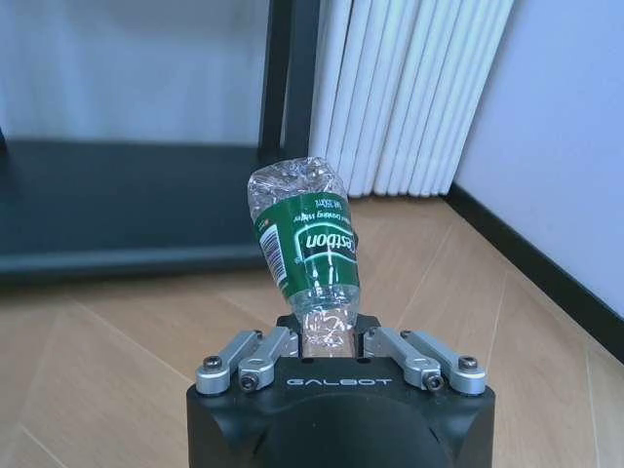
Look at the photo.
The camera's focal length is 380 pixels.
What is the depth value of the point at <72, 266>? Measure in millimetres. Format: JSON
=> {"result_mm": 492}
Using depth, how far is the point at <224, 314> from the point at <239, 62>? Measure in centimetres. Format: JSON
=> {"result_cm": 54.5}
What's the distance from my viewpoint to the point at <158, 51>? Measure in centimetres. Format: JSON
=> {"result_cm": 75.7}
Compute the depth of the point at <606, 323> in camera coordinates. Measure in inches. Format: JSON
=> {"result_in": 24.9}
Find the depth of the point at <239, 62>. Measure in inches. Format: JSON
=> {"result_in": 31.9}
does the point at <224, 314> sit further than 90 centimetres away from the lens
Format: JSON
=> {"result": false}
